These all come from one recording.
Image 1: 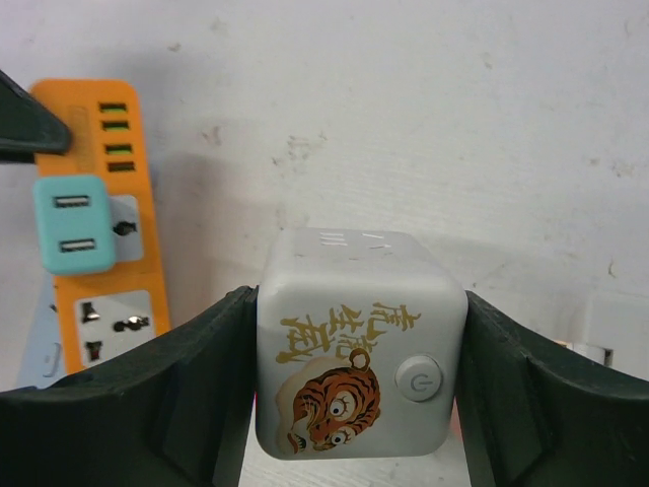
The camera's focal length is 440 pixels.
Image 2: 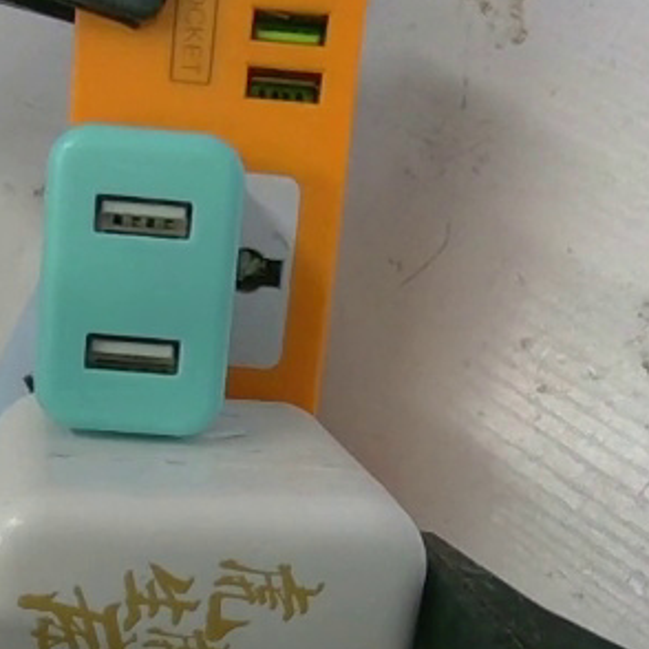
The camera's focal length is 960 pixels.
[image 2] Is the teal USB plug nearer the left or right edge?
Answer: left
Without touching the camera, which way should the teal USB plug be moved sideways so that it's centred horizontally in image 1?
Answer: right
